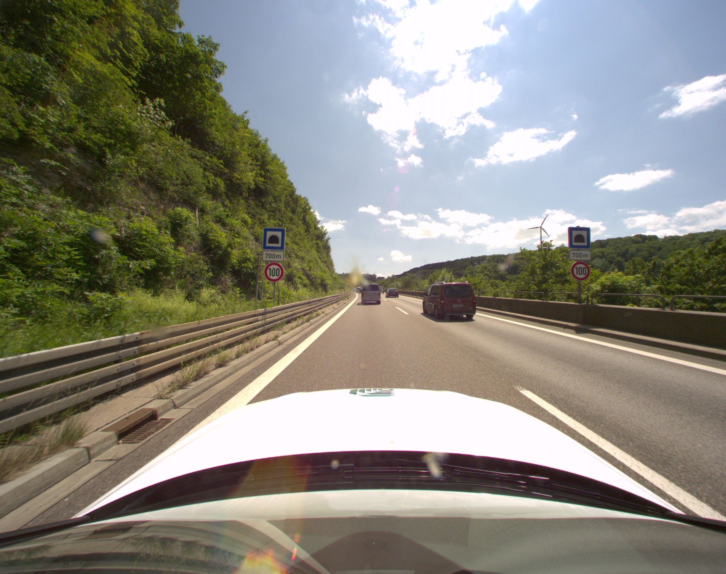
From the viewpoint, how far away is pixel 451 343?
24.3ft

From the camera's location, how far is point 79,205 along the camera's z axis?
738cm

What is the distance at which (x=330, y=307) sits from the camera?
66.1 ft

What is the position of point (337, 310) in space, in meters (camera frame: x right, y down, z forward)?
(-2.15, 1.74, 18.85)

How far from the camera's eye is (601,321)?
9.04 metres

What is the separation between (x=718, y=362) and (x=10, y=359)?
10363mm

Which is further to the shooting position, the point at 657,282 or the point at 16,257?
the point at 657,282

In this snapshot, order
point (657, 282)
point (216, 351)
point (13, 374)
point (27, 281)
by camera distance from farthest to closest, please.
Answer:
1. point (657, 282)
2. point (27, 281)
3. point (216, 351)
4. point (13, 374)

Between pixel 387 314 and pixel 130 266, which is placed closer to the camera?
pixel 130 266

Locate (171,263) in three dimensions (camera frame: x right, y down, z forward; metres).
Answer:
(-6.10, -0.67, 8.43)

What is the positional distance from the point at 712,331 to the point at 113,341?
36.6 ft

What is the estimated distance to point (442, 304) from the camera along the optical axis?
40.5 ft

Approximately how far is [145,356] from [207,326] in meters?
1.30

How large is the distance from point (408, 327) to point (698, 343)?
7.35m

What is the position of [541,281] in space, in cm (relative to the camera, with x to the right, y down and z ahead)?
(1435, -29, 2247)

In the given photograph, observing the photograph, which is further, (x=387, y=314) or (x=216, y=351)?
(x=387, y=314)

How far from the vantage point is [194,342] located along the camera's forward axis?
5149 mm

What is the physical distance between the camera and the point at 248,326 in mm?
7094

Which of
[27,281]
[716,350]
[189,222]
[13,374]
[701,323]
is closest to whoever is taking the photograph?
[13,374]

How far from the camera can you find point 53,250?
555cm

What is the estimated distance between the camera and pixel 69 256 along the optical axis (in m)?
6.16

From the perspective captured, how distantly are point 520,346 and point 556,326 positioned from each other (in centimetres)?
450

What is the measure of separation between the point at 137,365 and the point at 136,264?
4701 mm
